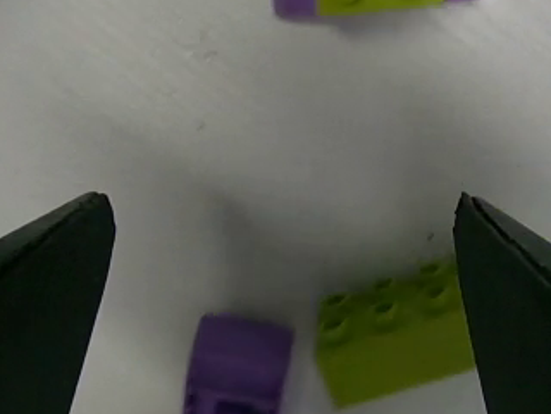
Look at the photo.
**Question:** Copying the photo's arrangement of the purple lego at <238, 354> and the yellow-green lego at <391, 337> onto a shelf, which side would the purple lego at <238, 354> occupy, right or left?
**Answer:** left

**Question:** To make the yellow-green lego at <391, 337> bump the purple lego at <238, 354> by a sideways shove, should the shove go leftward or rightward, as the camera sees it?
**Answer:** leftward

